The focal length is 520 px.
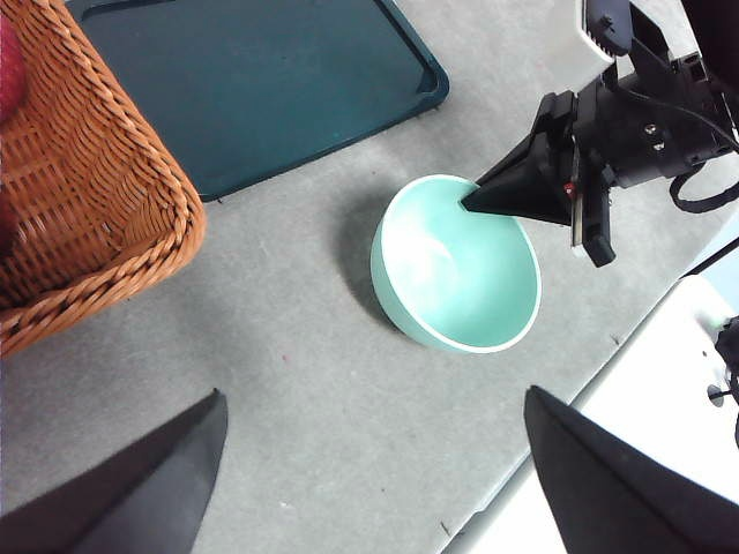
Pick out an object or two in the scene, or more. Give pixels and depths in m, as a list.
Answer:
- basket [80, 197]: 0.295 m
- dark tray [267, 80]: 0.389 m

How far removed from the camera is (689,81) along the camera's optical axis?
10.34 inches

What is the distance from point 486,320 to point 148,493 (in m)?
0.293

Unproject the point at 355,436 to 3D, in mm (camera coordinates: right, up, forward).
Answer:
(-14, -97, 318)

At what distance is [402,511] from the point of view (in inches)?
12.32

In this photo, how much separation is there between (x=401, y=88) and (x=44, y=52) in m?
0.259

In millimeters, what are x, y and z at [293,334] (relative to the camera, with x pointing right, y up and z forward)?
(-53, -35, 327)

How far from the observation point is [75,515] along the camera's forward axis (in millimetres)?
74

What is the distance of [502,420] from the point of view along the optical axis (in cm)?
36.5

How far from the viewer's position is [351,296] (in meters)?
0.355

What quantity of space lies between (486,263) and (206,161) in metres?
0.206

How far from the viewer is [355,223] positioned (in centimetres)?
37.8

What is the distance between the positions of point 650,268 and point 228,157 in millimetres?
388

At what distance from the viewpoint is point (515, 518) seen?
1.113 ft

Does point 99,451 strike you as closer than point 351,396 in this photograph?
Yes

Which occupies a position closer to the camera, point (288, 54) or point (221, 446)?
point (221, 446)

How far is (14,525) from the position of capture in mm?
72

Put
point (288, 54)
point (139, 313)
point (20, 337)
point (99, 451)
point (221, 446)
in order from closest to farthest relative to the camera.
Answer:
point (221, 446) → point (20, 337) → point (99, 451) → point (139, 313) → point (288, 54)
